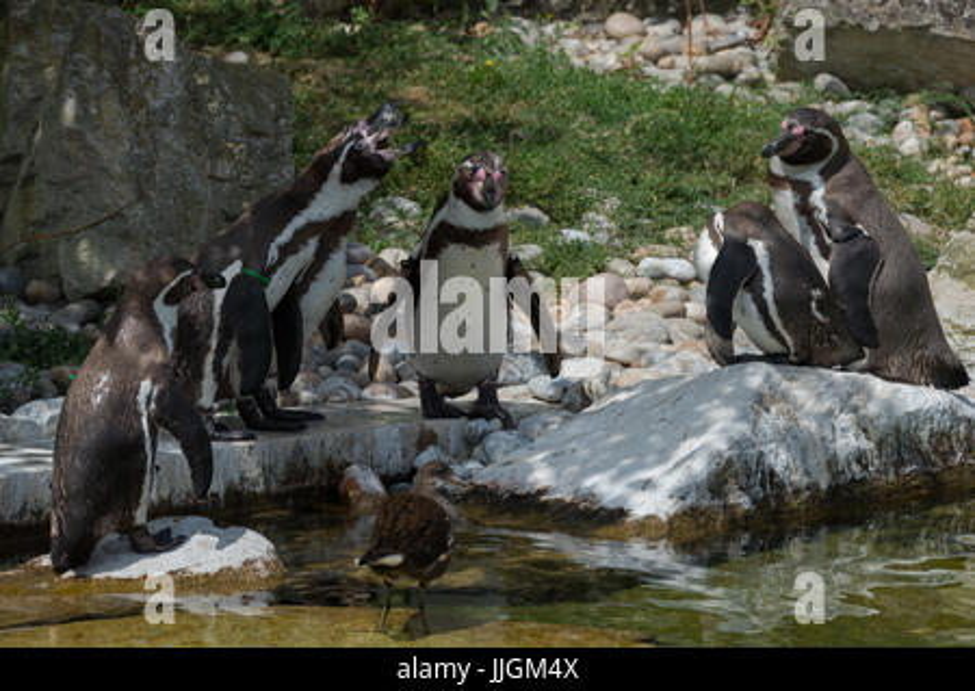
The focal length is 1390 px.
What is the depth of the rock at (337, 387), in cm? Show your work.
Opposite edges: (318, 389), (361, 389)
Actual size ≈ 24.7 cm
Size in the image = 361 − 318 = 43 px
Depth = focal length × actual size ÷ size in the image = 1390 × 24.7 ÷ 43 = 798.4 cm
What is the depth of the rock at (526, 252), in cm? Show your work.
Opposite edges: (513, 252), (544, 249)
Actual size ≈ 22.4 cm
Size in the image = √((544 − 513)² + (252 − 249)²) = 31 px
Depth = focal length × actual size ÷ size in the image = 1390 × 22.4 ÷ 31 = 1004.4 cm
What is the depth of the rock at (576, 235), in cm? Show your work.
Opposite edges: (560, 236), (592, 236)
Actual size ≈ 23.7 cm
Size in the image = 592 − 560 = 32 px
Depth = focal length × actual size ÷ size in the image = 1390 × 23.7 ÷ 32 = 1029.5 cm
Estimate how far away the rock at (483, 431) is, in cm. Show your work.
Opposite edges: (466, 441), (499, 422)
Actual size ≈ 19.7 cm
Size in the image = √((499 − 466)² + (441 − 422)²) = 38 px
Depth = focal length × actual size ÷ size in the image = 1390 × 19.7 ÷ 38 = 720.6 cm
